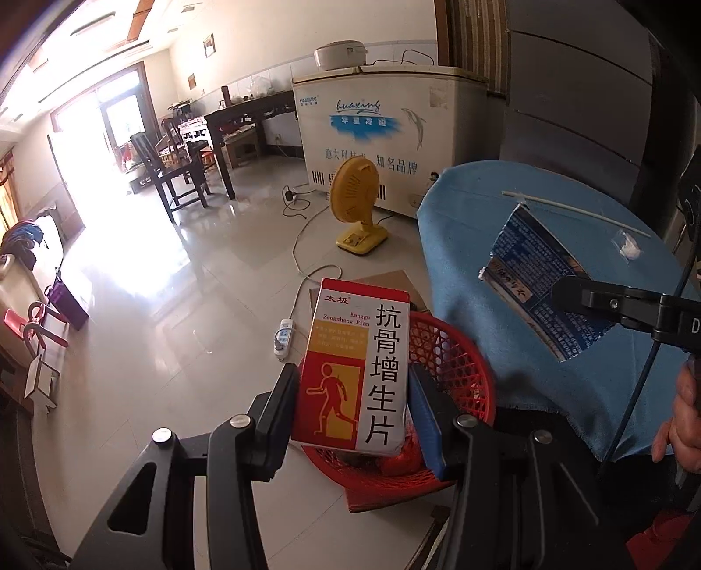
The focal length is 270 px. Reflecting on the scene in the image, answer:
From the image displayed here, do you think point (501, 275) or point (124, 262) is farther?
point (124, 262)

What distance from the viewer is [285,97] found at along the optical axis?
182.9cm

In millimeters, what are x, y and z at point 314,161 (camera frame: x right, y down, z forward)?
(-239, -933, 1607)

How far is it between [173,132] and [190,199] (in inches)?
54.20

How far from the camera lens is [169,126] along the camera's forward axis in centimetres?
226.4

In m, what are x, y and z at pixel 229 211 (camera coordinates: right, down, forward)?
(-0.955, -0.714, 1.879)

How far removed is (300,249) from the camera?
1411mm

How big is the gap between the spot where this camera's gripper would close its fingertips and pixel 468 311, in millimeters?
237

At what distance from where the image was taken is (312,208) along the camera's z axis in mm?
1711

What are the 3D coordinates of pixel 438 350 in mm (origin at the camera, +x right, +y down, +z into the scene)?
(123, 68, 357)

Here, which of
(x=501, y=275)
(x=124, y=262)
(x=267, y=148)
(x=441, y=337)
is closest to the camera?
(x=501, y=275)

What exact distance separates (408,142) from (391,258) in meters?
0.593

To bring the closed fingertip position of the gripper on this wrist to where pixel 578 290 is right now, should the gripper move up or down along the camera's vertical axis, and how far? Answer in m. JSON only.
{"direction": "up", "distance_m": 0.040}

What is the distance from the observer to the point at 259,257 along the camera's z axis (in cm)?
141.2

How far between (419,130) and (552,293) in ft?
4.071

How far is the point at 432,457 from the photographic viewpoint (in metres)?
0.066

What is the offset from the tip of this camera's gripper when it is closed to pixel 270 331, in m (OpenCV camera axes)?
(-0.323, 0.085, 0.925)

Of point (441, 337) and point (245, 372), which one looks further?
point (245, 372)

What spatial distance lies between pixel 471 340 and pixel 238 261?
1.366 metres

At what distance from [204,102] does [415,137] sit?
13.268ft

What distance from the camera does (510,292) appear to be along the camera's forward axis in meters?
0.138

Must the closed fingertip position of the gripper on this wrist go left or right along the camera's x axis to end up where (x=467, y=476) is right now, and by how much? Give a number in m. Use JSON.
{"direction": "right", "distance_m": 0.027}

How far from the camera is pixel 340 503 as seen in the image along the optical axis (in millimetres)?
612

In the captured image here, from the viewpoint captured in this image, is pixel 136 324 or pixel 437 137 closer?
pixel 437 137

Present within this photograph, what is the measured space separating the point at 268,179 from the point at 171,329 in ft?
5.521

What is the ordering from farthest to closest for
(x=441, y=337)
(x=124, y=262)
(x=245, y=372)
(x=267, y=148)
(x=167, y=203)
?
(x=267, y=148) > (x=167, y=203) > (x=124, y=262) > (x=245, y=372) > (x=441, y=337)

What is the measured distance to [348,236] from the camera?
1.351 meters
